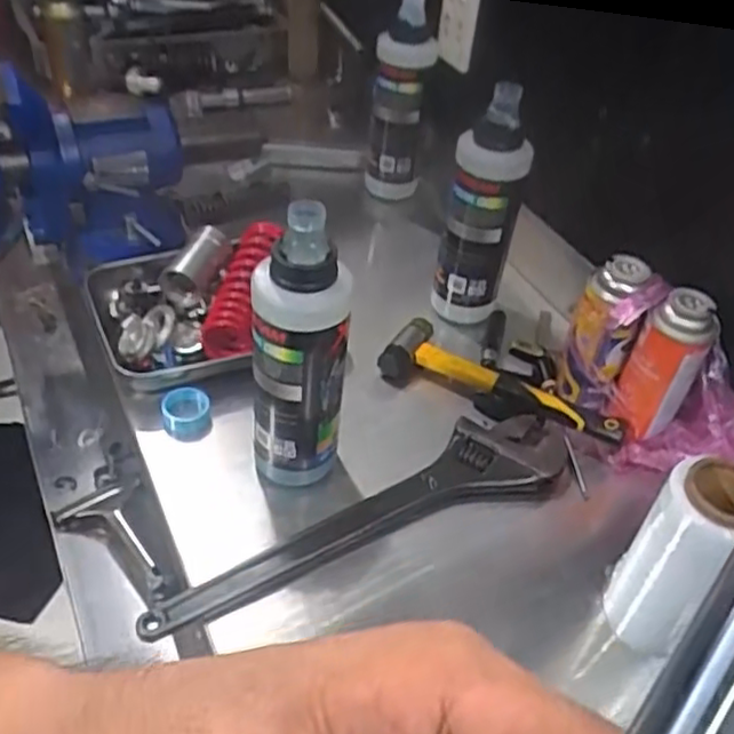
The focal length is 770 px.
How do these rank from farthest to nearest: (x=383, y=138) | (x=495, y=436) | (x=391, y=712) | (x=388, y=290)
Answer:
(x=388, y=290) > (x=383, y=138) > (x=495, y=436) > (x=391, y=712)

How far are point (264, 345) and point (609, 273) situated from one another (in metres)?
0.363

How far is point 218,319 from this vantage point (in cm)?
85.5

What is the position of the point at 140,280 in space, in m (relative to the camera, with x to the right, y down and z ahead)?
(-0.272, -0.103, 0.919)

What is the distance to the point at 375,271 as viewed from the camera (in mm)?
1398

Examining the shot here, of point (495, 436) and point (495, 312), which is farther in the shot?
point (495, 312)

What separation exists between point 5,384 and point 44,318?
3.849 ft

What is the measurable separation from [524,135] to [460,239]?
0.133 m

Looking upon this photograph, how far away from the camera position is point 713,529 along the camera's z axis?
0.541 metres

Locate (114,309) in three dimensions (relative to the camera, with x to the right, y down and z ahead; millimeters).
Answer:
(-294, -67, 894)

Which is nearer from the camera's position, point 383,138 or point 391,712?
point 391,712

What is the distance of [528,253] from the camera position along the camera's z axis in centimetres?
94.9

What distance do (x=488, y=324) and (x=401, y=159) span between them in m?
0.327

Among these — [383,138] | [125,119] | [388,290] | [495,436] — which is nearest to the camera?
[495,436]

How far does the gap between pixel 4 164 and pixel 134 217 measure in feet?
0.532

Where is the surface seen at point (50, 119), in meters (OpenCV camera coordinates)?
(-0.349, -0.273, 0.846)

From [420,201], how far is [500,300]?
1.144 ft

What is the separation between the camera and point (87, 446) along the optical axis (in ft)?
2.975

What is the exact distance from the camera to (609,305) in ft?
2.513

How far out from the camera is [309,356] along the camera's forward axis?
0.632 m

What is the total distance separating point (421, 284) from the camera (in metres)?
1.426

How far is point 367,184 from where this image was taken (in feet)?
3.929

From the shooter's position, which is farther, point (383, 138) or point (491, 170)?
point (383, 138)
